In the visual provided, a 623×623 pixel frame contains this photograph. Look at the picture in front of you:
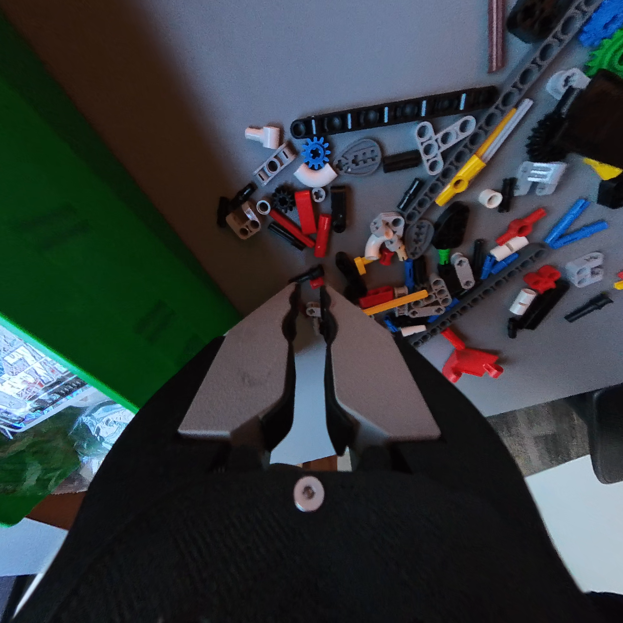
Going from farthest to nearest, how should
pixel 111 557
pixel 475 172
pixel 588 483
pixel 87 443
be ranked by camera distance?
pixel 588 483 > pixel 87 443 > pixel 475 172 > pixel 111 557

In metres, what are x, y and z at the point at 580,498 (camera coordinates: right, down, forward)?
(1.663, 1.153, 1.613)

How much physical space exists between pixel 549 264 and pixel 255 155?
182 mm

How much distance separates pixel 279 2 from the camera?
0.100 metres

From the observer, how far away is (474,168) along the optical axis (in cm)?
12.2

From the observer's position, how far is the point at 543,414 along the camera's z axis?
4.894 feet

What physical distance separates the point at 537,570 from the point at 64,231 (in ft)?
0.498

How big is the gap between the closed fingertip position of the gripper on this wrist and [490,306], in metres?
0.126

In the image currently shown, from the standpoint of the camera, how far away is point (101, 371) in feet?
0.274

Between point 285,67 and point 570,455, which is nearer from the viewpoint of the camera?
point 285,67

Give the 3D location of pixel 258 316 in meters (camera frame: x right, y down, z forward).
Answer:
(-0.021, 0.002, 0.106)

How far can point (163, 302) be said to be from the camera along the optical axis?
12.4cm

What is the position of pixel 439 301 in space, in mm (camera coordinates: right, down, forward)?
(83, -7, 169)

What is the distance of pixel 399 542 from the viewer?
0.044 metres

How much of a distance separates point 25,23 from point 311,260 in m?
0.156

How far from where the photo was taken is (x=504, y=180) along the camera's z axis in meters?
0.131

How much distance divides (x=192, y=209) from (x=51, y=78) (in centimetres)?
7.3

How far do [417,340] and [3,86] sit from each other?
23.3 cm

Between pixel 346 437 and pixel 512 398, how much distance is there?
0.242 metres

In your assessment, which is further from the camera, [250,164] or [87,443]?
[87,443]

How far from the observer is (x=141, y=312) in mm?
109

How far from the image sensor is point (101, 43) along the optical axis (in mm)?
110

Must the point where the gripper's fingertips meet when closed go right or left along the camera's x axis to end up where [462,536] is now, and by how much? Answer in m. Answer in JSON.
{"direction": "right", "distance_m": 0.026}

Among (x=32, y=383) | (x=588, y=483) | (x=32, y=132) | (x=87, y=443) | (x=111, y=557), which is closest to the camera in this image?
(x=111, y=557)

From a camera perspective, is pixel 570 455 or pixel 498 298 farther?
pixel 570 455

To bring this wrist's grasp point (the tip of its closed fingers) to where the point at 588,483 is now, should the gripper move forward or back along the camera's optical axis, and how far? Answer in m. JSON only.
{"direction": "forward", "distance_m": 1.470}

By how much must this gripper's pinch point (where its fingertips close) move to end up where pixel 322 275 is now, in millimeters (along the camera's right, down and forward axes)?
(7, -8, 15)
